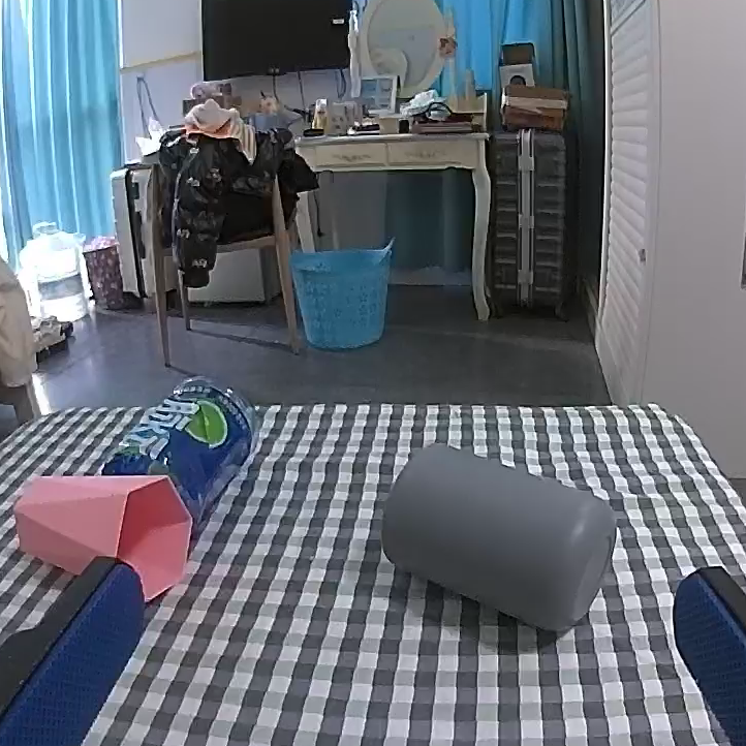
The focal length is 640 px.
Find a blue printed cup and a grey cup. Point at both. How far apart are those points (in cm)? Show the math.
Blue printed cup: pixel (196, 440), depth ≈ 37.6 cm
Grey cup: pixel (501, 550), depth ≈ 28.5 cm
Gap in the image plane ≈ 17.8 cm
Depth gap = 37.6 − 28.5 = 9.1 cm
Total distance = √(gap in the image plane² + depth gap²) = √(17.8² + 9.1²) = 20.0 cm
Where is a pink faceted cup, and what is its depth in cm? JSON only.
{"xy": [101, 525], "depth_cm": 28.9}
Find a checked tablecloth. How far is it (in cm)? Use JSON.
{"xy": [412, 720], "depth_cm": 24.9}
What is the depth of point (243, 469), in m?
0.45
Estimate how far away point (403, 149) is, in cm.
228.0
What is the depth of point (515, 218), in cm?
232.5
